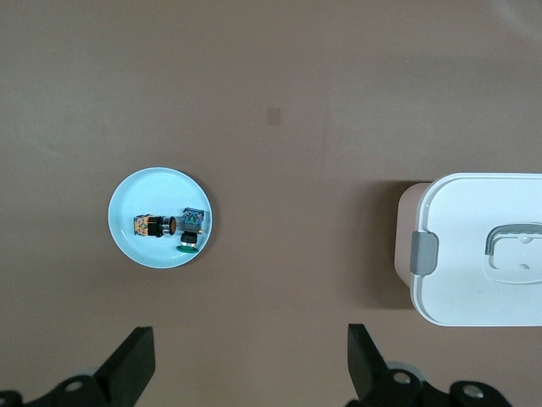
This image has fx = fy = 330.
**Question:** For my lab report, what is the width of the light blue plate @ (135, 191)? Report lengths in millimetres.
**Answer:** 185 millimetres

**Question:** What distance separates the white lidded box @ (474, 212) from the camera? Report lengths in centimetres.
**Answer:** 47.6 centimetres

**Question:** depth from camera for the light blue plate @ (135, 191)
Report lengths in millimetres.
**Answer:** 597 millimetres

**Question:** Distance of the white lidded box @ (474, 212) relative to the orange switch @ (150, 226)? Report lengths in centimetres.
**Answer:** 52.1 centimetres

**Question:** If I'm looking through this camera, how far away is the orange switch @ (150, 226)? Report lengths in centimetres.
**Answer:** 57.6 centimetres

